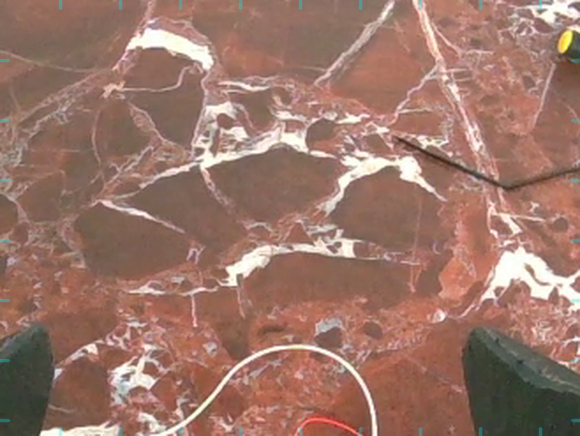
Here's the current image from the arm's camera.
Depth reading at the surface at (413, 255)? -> 444 millimetres.
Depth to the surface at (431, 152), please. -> 486 millimetres.
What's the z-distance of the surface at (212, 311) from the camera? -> 409 millimetres.
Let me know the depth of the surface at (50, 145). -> 451 millimetres.
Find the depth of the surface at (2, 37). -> 490 millimetres.
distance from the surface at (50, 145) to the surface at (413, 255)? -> 247 millimetres.
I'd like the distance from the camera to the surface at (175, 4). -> 526 millimetres.
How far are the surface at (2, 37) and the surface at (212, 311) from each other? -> 257 millimetres.
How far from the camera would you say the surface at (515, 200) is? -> 474 millimetres.
